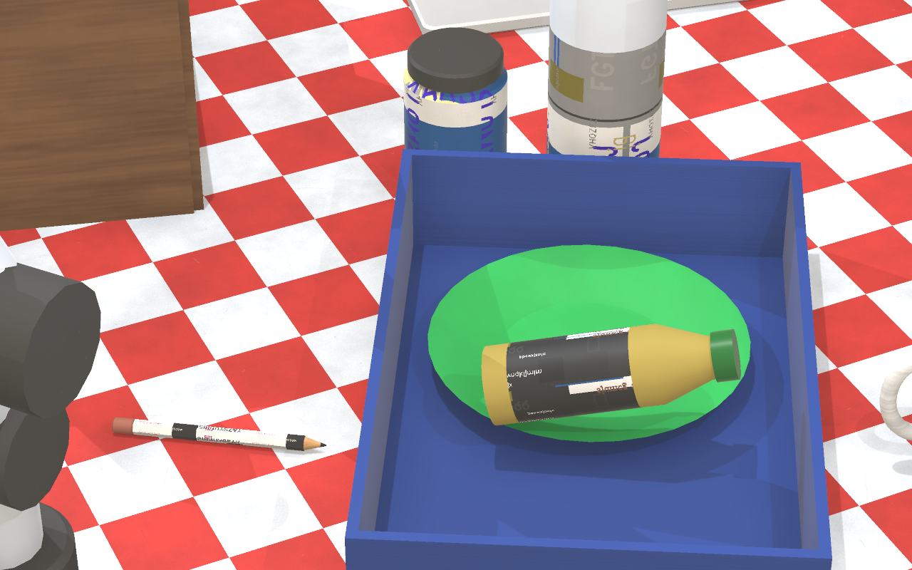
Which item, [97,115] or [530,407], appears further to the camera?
[97,115]

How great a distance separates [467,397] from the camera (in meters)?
1.544

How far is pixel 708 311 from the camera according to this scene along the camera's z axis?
5.313 feet

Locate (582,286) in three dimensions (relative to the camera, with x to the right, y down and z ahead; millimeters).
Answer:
(82, 1, 1651)

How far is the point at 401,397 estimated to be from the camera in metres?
1.573

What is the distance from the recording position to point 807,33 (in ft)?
6.335

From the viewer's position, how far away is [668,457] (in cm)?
152.6

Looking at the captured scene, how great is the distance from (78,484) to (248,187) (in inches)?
12.77

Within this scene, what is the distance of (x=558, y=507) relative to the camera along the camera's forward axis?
4.888ft

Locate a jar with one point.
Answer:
(455, 92)

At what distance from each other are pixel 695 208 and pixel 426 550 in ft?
1.322

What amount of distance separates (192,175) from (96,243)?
80 millimetres

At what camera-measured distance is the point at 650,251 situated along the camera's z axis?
1.695m

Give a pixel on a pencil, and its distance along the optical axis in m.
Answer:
(214, 434), 1.537 m

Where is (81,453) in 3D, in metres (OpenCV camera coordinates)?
(-0.226, 0.102, 1.535)

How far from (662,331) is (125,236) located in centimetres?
42.2

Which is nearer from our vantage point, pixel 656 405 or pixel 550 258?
pixel 656 405

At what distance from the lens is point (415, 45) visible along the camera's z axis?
5.615 feet
